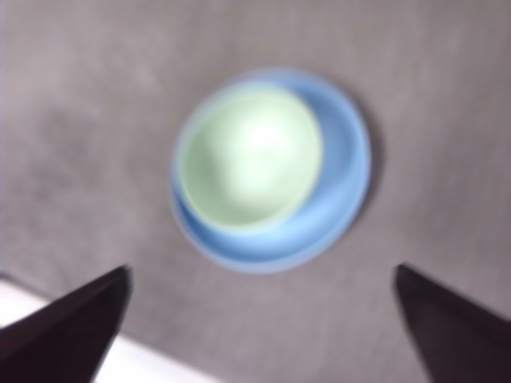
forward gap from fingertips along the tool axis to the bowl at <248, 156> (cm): 25.2
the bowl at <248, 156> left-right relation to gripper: left
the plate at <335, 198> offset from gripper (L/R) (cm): 6.7 to the right
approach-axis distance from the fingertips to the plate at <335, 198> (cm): 19.9
